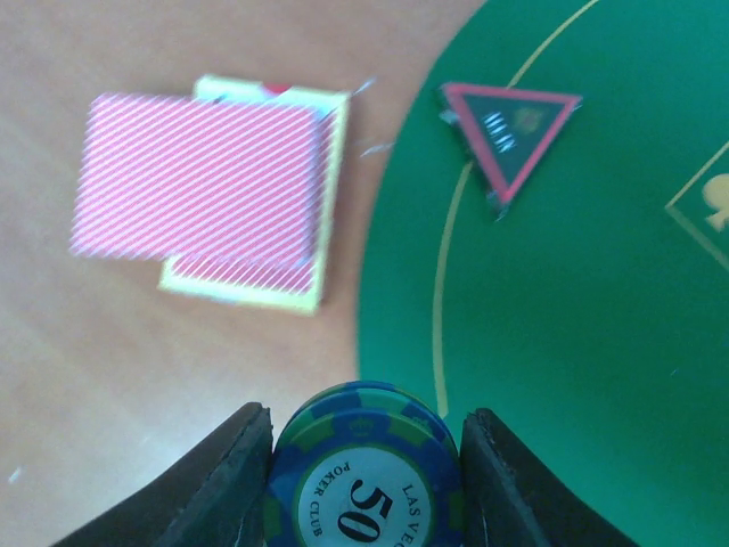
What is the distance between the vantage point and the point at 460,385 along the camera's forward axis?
196 millimetres

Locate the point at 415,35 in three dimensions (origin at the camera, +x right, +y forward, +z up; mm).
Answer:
(24, 215, 115)

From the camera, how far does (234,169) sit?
17.1cm

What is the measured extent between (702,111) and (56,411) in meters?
0.327

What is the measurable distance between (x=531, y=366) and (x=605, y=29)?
167mm

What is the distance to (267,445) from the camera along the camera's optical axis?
3.34 inches

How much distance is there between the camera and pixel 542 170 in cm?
20.7

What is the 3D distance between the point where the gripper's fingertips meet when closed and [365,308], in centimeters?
10.5

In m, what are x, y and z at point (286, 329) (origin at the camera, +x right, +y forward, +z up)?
(-0.035, 0.198, -0.025)

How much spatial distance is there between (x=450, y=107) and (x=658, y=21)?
11.7 centimetres

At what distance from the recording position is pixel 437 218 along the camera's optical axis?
0.204 metres

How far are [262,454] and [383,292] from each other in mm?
123

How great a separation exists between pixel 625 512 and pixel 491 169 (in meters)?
0.160

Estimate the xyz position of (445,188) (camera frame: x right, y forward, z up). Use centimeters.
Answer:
(3.7, 20.5, 3.9)

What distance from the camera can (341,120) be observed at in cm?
18.9

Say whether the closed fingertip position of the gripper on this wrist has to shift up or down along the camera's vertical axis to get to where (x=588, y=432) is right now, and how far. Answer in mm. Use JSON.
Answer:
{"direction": "down", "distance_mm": 36}

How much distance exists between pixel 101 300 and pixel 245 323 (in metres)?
0.065

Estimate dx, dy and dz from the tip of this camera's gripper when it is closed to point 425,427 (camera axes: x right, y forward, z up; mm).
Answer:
(10, -11, 4)

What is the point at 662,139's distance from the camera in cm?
21.0

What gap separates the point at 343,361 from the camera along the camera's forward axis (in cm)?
19.7

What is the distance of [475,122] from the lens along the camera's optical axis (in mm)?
199

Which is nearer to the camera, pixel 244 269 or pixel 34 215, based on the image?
pixel 244 269

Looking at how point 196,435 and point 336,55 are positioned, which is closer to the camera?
point 196,435

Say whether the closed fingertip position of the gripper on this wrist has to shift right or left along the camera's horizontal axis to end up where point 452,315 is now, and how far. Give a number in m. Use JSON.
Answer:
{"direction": "right", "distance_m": 0.038}

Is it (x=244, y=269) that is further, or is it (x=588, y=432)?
(x=588, y=432)
